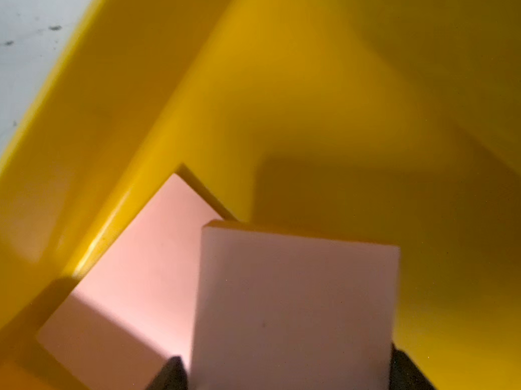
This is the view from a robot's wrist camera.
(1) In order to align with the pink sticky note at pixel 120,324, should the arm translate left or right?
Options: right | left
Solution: left
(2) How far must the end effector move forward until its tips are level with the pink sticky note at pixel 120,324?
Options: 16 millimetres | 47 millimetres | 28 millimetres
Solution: 28 millimetres
